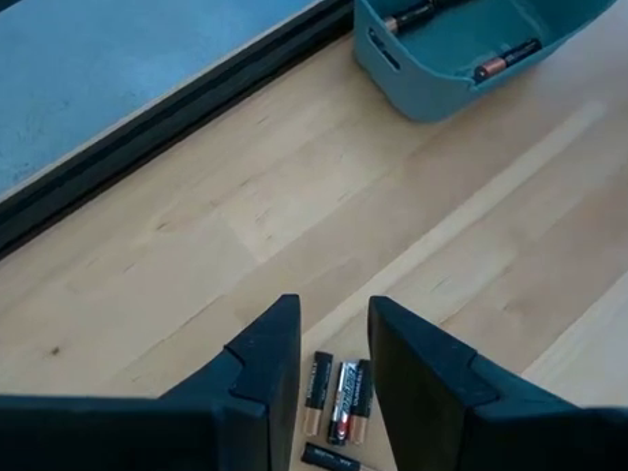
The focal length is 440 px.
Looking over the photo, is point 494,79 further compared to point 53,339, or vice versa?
point 494,79

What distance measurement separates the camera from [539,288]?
0.894 feet

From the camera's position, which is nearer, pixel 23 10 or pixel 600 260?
pixel 600 260

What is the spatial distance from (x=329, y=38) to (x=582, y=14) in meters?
0.164

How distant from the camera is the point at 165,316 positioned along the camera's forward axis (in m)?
0.247

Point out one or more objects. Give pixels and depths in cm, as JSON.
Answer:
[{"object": "grey-blue dish", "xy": [482, 45], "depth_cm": 32.6}]

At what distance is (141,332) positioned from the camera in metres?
0.243

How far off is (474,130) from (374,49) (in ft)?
0.289

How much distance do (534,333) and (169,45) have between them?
4.342ft

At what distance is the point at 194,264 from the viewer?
0.847ft

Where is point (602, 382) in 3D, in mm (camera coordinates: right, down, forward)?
(162, 83, 258)

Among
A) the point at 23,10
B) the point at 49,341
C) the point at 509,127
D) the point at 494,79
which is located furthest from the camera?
the point at 23,10

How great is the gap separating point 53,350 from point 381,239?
0.656 ft

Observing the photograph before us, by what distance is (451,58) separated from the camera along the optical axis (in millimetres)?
321

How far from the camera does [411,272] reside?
26.9 centimetres

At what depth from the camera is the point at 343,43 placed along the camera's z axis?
0.317 metres

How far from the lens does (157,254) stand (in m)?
0.258

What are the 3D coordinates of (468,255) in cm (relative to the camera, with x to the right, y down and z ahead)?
(9.3, 1.3, 27.5)
